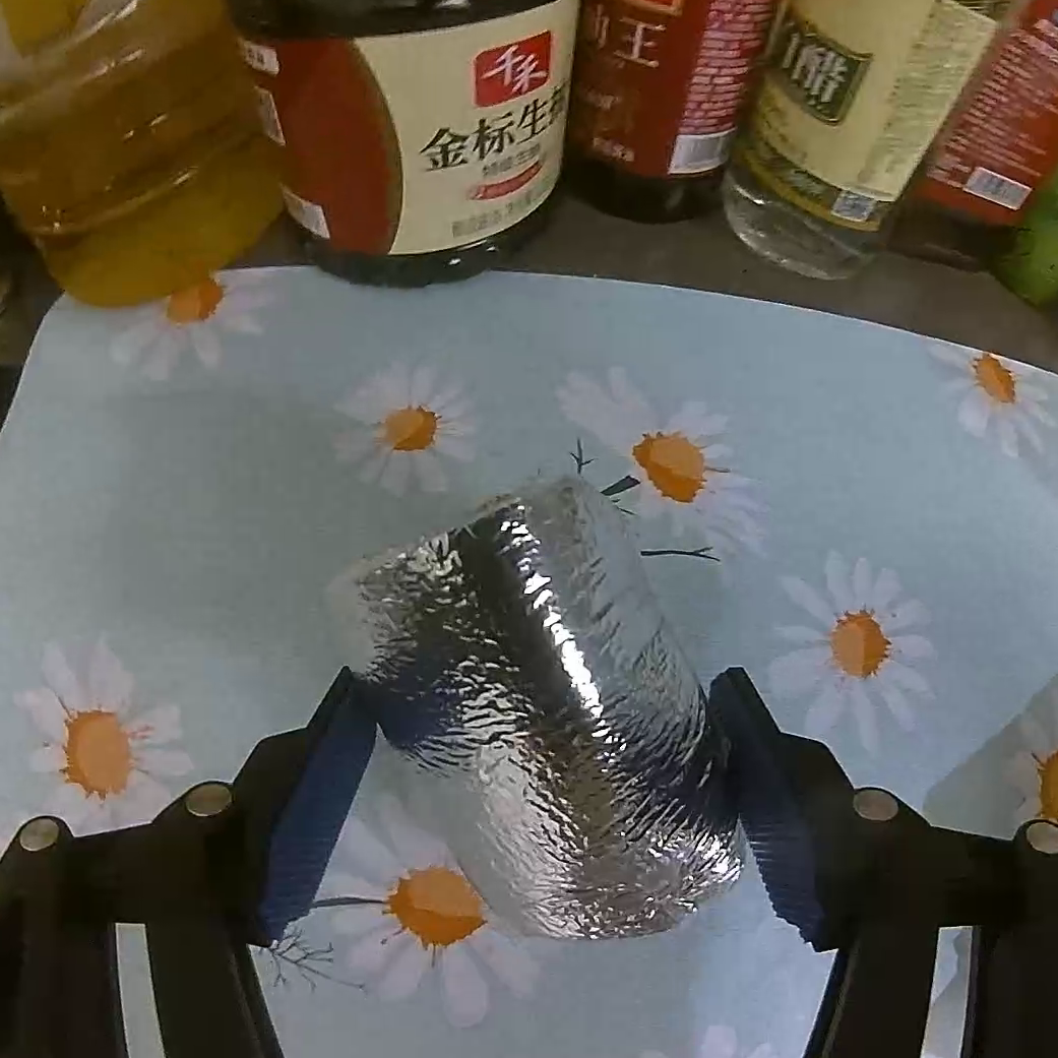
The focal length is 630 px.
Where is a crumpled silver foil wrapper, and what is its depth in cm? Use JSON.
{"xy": [546, 707], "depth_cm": 8.9}
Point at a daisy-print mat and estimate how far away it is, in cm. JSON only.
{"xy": [851, 474], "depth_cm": 17.9}
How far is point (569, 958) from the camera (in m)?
0.129
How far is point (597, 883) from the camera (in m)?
0.093
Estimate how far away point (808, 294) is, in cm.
20.4
